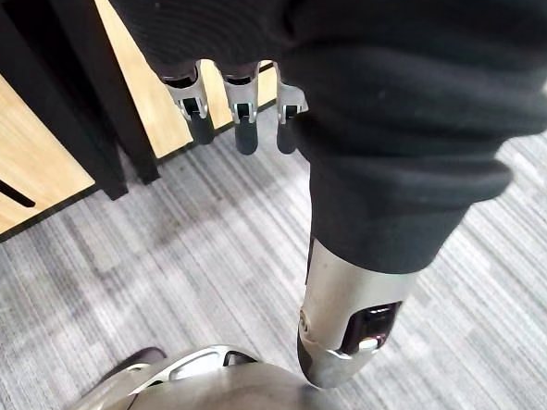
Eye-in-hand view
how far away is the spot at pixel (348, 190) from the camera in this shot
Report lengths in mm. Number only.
64
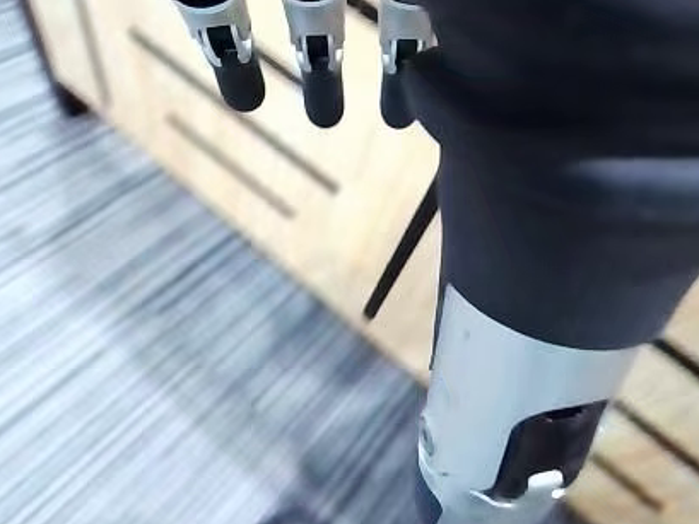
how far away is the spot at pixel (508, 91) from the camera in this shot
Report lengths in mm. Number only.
59
